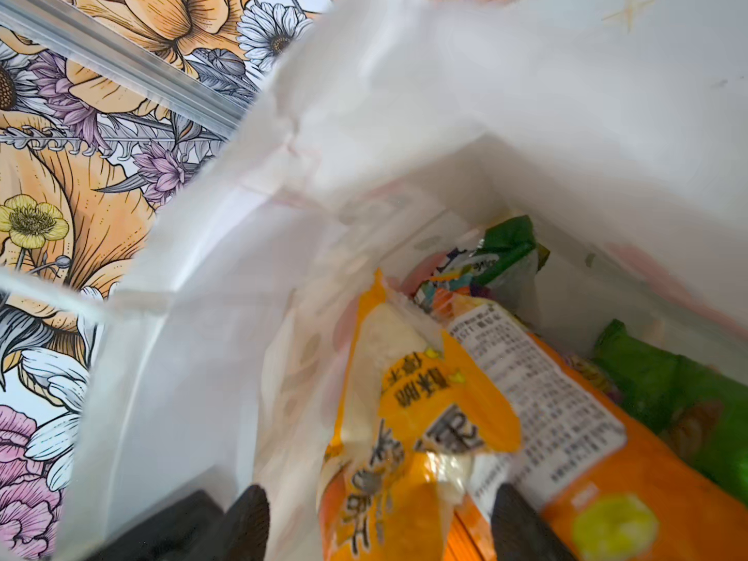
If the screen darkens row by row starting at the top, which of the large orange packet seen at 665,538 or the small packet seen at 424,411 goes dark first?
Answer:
The small packet
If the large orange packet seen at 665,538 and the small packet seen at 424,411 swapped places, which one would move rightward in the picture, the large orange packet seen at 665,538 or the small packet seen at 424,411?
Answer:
The small packet
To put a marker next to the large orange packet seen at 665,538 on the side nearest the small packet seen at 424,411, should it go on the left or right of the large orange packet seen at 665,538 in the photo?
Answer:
Left
